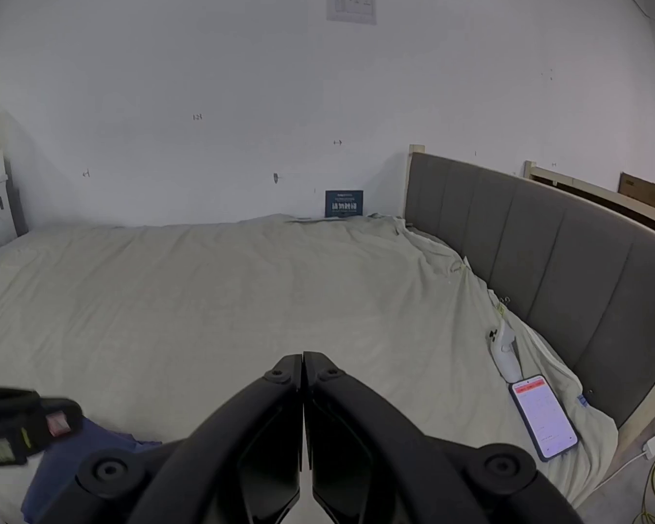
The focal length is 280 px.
Question: whats closer to the camera pixel (323, 382) or pixel (63, 221)
Answer: pixel (323, 382)

Question: whats closer to the camera pixel (468, 48) or pixel (105, 302)
Answer: pixel (105, 302)

Question: What distance separates pixel (203, 226) from the camera? [metres] Number only.
Answer: 1.061

Question: Is the separation between pixel (244, 81) and the camera under 0.4 m?
Answer: No.

Question: If I drew a straight line from pixel (244, 81) to pixel (323, 382), how long would it be? [metres] Number only.
Answer: 1.208

